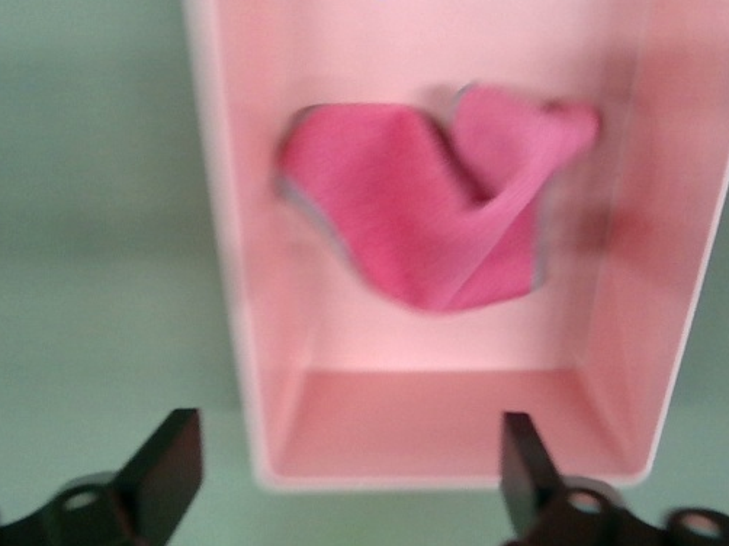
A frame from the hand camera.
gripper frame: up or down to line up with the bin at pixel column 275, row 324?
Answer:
down
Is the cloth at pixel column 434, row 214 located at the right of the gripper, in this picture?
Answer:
Yep
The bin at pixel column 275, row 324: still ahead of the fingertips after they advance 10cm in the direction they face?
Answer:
Yep
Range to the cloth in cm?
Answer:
35.2
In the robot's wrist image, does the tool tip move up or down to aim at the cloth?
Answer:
up
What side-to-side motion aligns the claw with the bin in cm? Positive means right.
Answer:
-6.3
